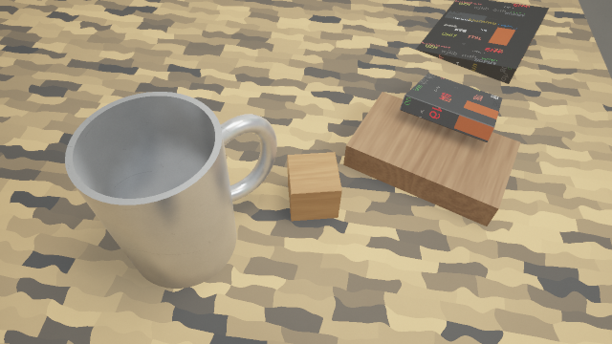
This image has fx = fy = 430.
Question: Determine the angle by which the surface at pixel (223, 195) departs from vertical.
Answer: 2°.

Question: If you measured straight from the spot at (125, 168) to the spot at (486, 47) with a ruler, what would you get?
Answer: 320 mm.

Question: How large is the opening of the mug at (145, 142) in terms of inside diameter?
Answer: 64 mm.

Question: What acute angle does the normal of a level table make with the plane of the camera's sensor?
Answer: 52°.

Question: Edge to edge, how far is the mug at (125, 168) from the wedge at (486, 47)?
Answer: 207 mm.

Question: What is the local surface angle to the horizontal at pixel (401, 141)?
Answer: 0°.

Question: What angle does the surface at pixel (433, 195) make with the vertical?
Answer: 0°.

